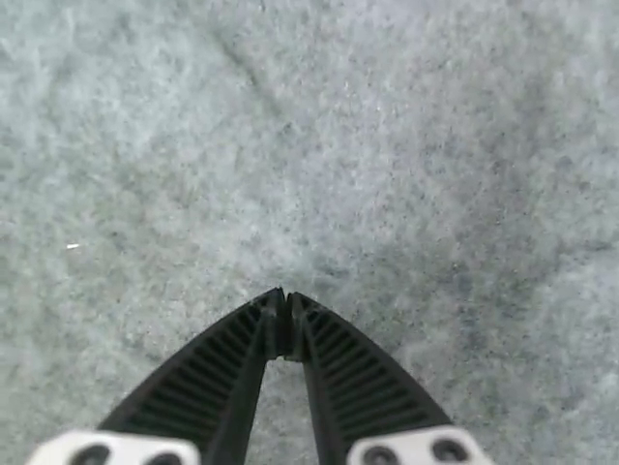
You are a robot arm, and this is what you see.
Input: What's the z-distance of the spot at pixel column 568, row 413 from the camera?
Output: 15 centimeters
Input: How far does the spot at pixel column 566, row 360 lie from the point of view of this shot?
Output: 15 centimeters
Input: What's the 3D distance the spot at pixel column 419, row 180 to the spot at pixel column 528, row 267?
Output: 5 centimeters
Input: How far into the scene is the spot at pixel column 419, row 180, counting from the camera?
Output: 13 centimeters
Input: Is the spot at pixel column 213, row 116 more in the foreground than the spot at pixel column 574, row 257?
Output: yes
